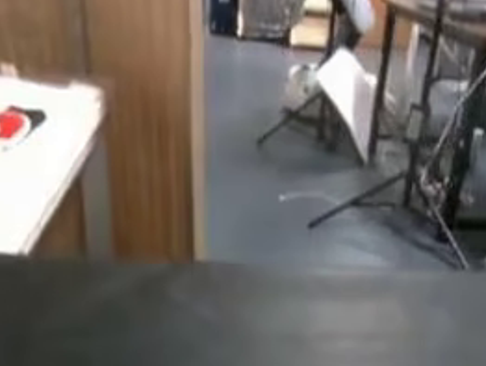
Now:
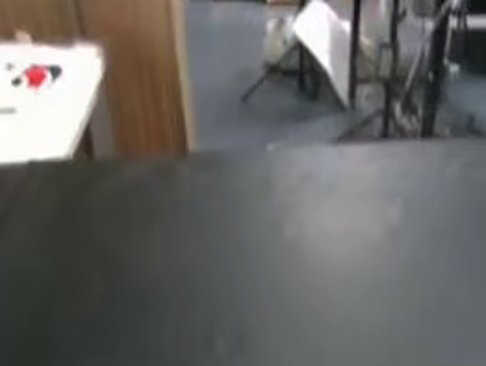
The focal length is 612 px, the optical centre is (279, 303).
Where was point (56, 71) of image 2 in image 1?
[38, 118]
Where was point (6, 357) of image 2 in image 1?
out of view
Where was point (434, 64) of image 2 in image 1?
[466, 132]
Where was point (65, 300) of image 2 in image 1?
out of view
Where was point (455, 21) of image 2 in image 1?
out of view
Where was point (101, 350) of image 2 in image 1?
out of view
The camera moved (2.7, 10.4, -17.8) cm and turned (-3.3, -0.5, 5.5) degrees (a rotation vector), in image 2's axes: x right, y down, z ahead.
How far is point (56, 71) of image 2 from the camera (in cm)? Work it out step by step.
Same point in image 1: (38, 118)
Lens distortion: small
Corrected for the turn = (38, 118) rotated by (3.3, 0.5, -5.5) degrees = (21, 104)
Parallax in x = 21 − 56 = -35 px
Pixels from centre = 21 − 279 = -258 px
Depth = (focal length × move right − pixels from centre × move ahead) / parallax = (612 × 2.7 − (-258) × (-17.8)) / (-35) = (1652.4 − 4592.4) / (-35) = -2940 / (-35) = 84.0 cm
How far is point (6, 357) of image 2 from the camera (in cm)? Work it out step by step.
Same point in image 1: out of view, so can't triangulate
Depth by eye ≈ 36.1 cm
